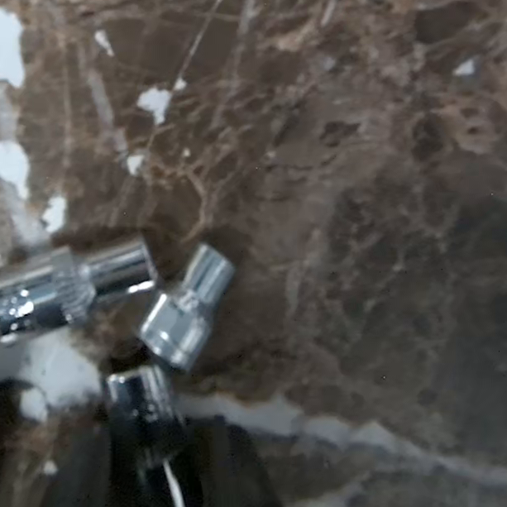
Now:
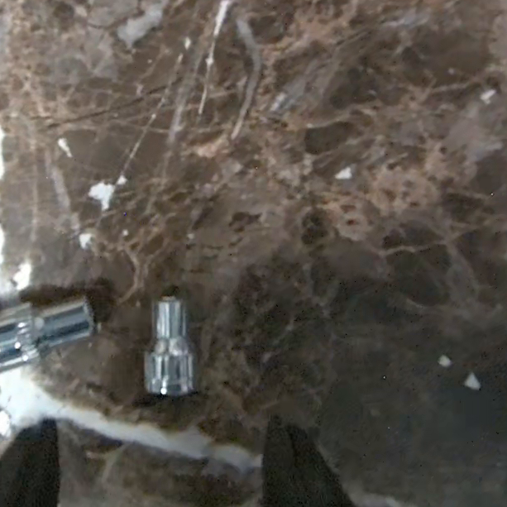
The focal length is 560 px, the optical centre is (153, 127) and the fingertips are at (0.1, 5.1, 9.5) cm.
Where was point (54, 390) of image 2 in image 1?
[100, 359]
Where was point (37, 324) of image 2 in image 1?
[81, 276]
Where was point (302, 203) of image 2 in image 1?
[412, 107]
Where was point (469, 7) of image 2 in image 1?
out of view
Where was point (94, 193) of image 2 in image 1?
[145, 103]
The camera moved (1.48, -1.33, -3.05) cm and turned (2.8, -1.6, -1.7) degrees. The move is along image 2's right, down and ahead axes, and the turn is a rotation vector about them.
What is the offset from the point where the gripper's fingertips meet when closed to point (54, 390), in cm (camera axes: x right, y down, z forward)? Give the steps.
Same point in image 1: (100, 359)
Lens distortion: small
Without the rotation = (100, 359) rotated by (-2.8, 1.6, 1.7) degrees = (107, 390)
Shift in x = 107 - 54 = 53 px
Pixels from centre = 107 - 153 = -46 px
Depth = (focal length · move right - pixels from centre · move ahead) / shift = (560 · 1.48 - (-46) · (-3.05)) / 53 = (828.8 - 140.3) / 53 = 688.5 / 53 = 13.0 cm
Right of the camera ≈ -2.3 cm
Down from the camera ≈ 5.7 cm
From the fingertips = (right, down, depth) - fingertips = (-2.3, 5.7, 13.0) - (0.1, 5.1, 9.5) = (-2.4, 0.6, 3.5) cm
Between the fingers? no
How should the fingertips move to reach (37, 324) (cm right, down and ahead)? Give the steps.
Same point in image 1: (81, 276)
Lens distortion: small
Without the rotation = (81, 276) rotated by (-2.8, 1.6, 1.7) degrees = (91, 303)
Shift in x = 91 - 37 = 54 px
Pixels from centre = 91 - 153 = -62 px
Depth = (focal length · move right - pixels from centre · move ahead) / shift = (560 · 1.48 - (-62) · (-3.05)) / 54 = (828.8 - 189.1) / 54 = 639.7 / 54 = 11.8 cm
Right of the camera ≈ -2.5 cm
Down from the camera ≈ 3.9 cm
From the fingertips = (right, down, depth) - fingertips = (-2.5, 3.9, 11.8) - (0.1, 5.1, 9.5) = (-2.6, -1.2, 2.3) cm
Between the fingers? no
